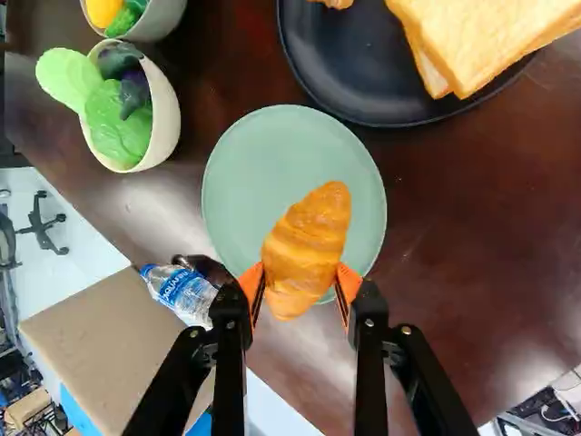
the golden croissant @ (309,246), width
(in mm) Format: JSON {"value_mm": 60}
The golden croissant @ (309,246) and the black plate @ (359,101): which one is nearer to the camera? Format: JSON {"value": "golden croissant"}
